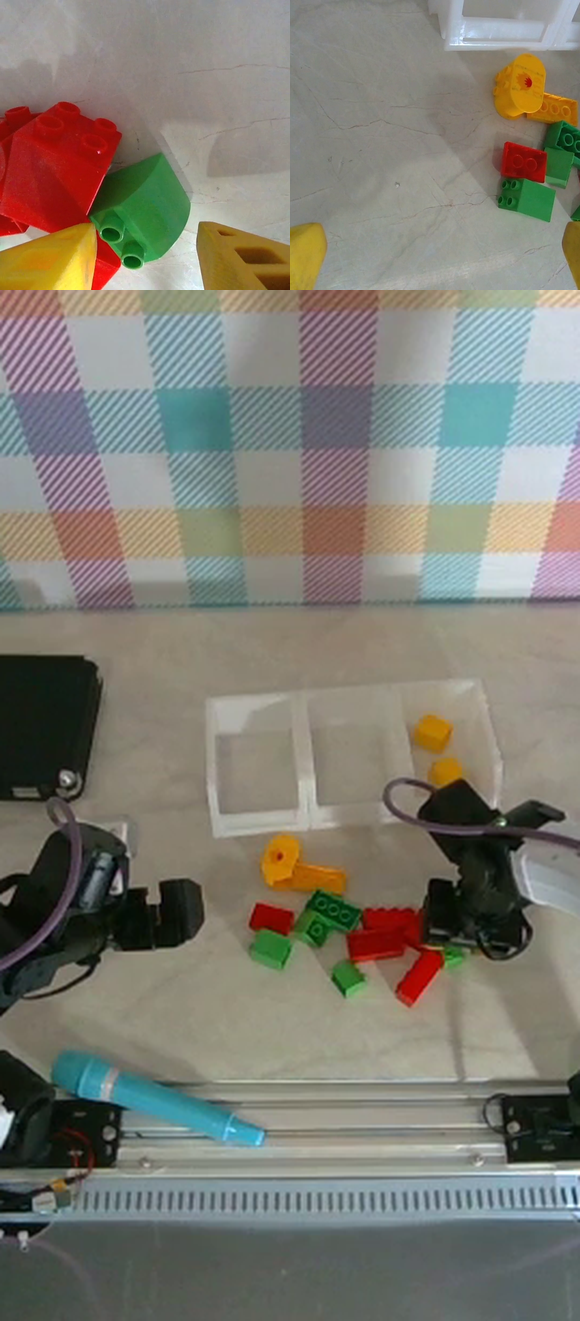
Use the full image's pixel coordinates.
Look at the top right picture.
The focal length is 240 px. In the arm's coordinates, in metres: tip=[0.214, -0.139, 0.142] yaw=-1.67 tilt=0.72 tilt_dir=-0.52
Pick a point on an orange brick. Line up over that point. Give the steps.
Orange brick: at (554, 109)
Where the gripper would land: (394, 211)
Gap right in the picture ≈ 0.174 m
Gap up in the picture ≈ 0.109 m
Picture right, in the arm's axes = (cos(yaw), sin(yaw)) = (cos(-1.67), sin(-1.67)) = (-0.099, -0.995)
Picture up, in the arm's axes = (-sin(yaw), cos(yaw)) = (0.995, -0.099)
Move = gap right * picture right + gap up * picture up = 0.174 * (-0.099, -0.995) + 0.109 * (0.995, -0.099) = (0.091, -0.184) m
New position = tip + move = (0.214, -0.139) + (0.091, -0.184) = (0.305, -0.323) m
Distance to move = sqrt(0.091^2 + (-0.184)^2) = 0.205 m
Lined up before the move (within 0.02 m)? 0.205 >= 0.02, so no
